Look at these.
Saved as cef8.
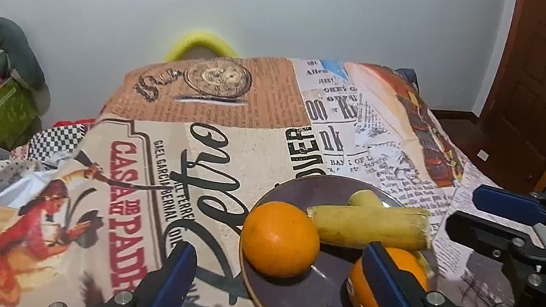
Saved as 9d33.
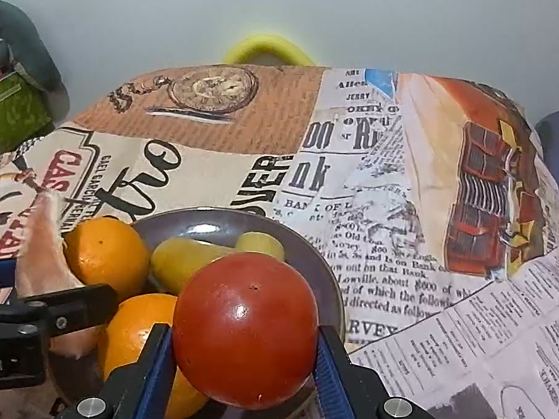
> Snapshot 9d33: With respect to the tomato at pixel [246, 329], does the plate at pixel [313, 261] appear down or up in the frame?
Up.
